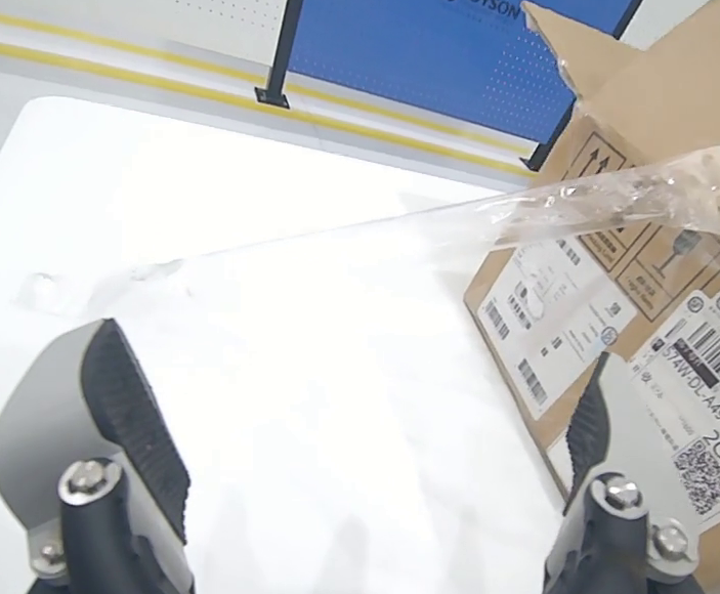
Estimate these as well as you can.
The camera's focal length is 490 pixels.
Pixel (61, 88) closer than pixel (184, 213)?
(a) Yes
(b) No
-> (b)
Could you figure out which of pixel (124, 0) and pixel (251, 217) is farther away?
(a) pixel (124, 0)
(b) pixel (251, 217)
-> (a)
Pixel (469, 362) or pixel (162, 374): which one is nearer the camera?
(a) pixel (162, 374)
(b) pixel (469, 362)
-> (a)
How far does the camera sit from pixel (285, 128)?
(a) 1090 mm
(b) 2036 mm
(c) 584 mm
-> (b)
